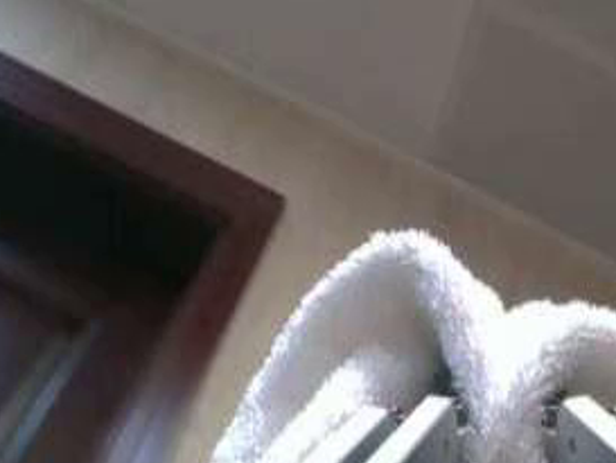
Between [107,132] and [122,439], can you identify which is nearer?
[122,439]

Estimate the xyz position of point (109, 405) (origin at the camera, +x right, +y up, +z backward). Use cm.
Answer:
(-25.3, -16.9, -106.1)

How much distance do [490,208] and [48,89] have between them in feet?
2.439

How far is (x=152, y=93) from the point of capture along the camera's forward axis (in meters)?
1.300

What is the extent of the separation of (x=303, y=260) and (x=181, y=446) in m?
0.301

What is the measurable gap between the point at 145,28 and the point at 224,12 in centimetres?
15.6

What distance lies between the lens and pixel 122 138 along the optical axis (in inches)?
46.46

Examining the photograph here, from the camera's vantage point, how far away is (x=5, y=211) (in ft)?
3.963

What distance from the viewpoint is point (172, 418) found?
0.941 meters

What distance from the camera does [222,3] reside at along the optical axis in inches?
52.10

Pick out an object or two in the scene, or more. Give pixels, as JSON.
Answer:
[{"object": "towel", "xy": [497, 353]}]

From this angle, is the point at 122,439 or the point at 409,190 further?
the point at 409,190

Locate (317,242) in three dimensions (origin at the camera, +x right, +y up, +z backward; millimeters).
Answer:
(20, -12, -1177)

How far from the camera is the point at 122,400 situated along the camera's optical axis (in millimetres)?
1064

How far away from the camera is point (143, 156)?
1170 millimetres

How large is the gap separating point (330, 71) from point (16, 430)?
0.634 m

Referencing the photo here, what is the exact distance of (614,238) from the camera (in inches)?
50.12
